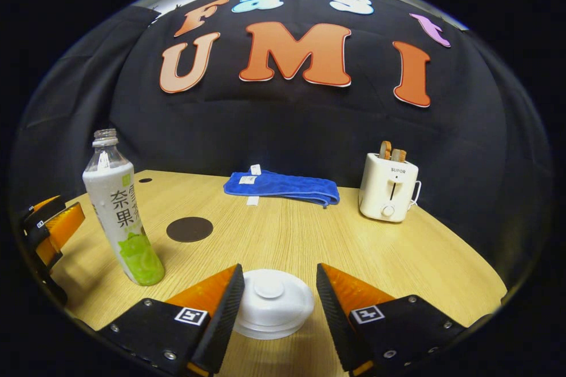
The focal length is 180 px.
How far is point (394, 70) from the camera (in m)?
0.423
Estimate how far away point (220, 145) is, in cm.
65.9
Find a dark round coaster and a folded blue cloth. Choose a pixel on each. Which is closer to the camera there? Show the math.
Dark round coaster: at (189, 229), depth ≈ 33.5 cm
Folded blue cloth: at (284, 186), depth ≈ 58.9 cm
Depths: 33.5 < 58.9
Closer to the camera: dark round coaster
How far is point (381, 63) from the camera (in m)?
0.422
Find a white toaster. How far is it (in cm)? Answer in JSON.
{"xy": [387, 189], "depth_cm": 38.2}
